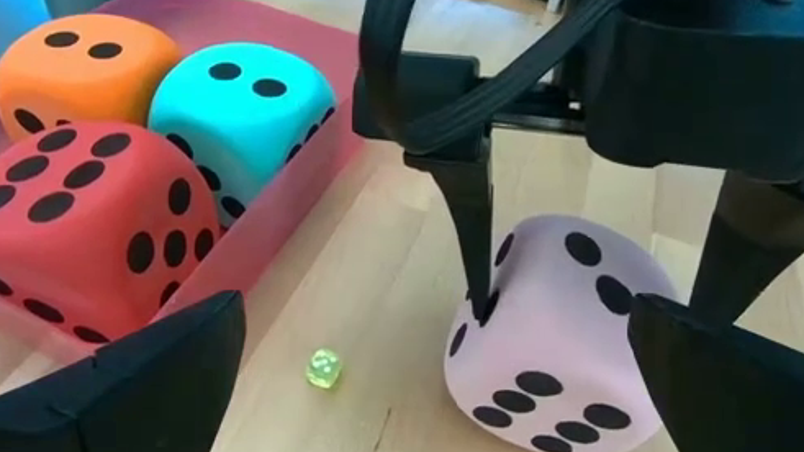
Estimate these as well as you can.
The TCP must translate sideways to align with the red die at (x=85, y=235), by 12 centimetres to the left.
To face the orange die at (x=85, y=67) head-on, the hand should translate 16 centimetres to the left and 4 centimetres up.
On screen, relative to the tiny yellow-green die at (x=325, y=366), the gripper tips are higher.
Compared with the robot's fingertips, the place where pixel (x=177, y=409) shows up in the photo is lower.
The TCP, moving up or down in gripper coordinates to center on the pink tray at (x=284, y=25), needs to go 6 centimetres up.
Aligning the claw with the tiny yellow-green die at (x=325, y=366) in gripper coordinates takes 4 centimetres to the left and 10 centimetres down.
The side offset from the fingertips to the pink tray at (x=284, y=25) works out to 8 centimetres to the left.
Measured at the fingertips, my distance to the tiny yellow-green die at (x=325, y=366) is 17 centimetres.
